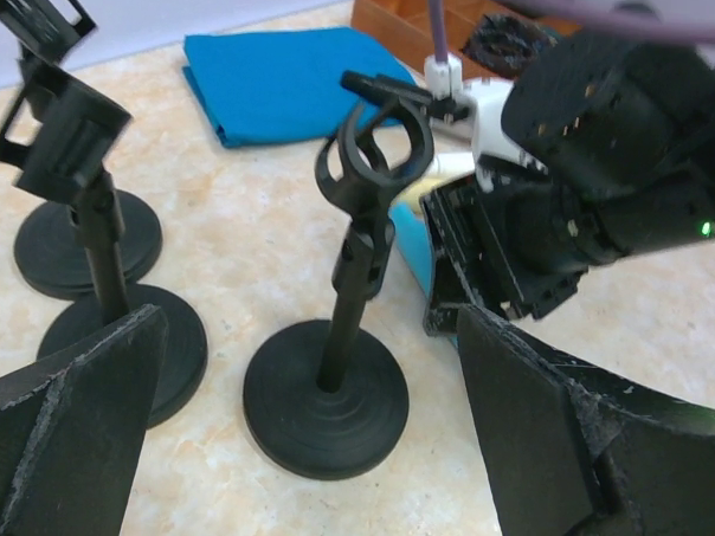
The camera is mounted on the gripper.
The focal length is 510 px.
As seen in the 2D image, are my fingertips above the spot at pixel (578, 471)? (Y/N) Y
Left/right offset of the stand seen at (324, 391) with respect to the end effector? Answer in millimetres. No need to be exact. 9 mm to the right
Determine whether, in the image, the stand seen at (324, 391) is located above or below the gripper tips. below
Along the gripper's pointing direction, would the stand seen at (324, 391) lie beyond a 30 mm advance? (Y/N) Y
